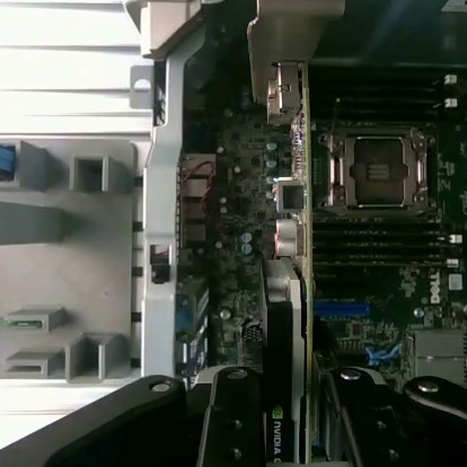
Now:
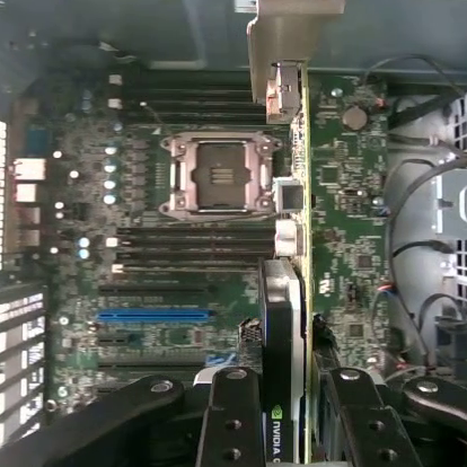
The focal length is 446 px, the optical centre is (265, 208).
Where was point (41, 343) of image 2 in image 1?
[206, 337]
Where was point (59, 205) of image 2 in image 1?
[223, 200]
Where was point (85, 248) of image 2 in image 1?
[247, 243]
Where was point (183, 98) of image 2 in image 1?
[338, 94]
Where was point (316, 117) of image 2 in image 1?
[466, 114]
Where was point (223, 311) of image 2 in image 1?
[380, 305]
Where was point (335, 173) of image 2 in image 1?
out of view
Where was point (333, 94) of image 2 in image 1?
out of view
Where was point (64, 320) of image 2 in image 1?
[226, 315]
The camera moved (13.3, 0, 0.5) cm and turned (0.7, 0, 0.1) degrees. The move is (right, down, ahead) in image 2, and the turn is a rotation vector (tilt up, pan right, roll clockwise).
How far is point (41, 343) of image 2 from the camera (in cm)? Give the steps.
Same point in image 1: (206, 337)
Lens distortion: small
Corrected for the turn = (206, 337) rotated by (-0.7, 0, -0.1) degrees = (206, 343)
Parallax in x = 206 - 41 = 165 px
Pixels from centre = 206 - 265 = -59 px
Depth = (focal length × move right - pixels from centre × move ahead) / parallax = (446 × 13.3 - (-59) × 0.5) / 165 = (5931.8 - (-29.5)) / 165 = 5961.3 / 165 = 36.1 cm
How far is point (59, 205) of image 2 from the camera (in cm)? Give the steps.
Same point in image 1: (223, 200)
Lens distortion: small
Corrected for the turn = (223, 200) rotated by (-0.7, 0, -0.1) degrees = (223, 206)
Parallax in x = 223 - 59 = 164 px
Pixels from centre = 223 - 265 = -42 px
Depth = (focal length × move right - pixels from centre × move ahead) / parallax = (446 × 13.3 - (-42) × 0.5) / 164 = (5931.8 - (-21)) / 164 = 5952.8 / 164 = 36.3 cm
